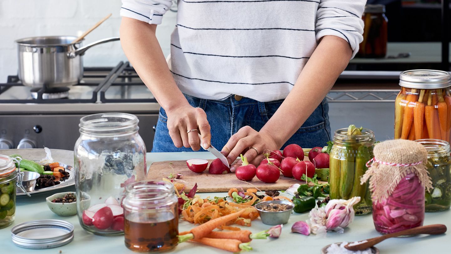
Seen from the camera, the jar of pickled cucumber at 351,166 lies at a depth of 1.18 meters.
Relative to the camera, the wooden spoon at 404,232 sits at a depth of 1.09 meters.
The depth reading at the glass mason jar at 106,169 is 1.16 meters.
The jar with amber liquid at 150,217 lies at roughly 1.06 meters from the camera.
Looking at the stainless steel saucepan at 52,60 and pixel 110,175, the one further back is the stainless steel saucepan at 52,60.
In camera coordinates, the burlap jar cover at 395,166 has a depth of 1.09 meters.
